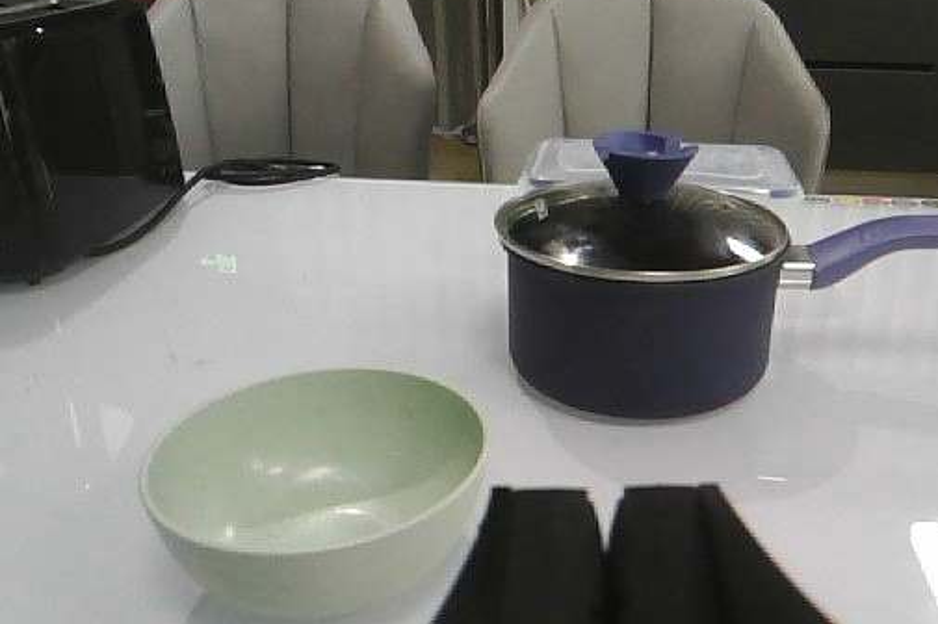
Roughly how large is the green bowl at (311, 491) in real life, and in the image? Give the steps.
Actual size ≈ 12.4 cm
Opposite edges: (142, 493), (478, 493)
Size in pixels = 478 - 142 = 336 px
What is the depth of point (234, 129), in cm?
150.0
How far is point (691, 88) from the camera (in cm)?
131.3
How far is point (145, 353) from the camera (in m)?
0.564
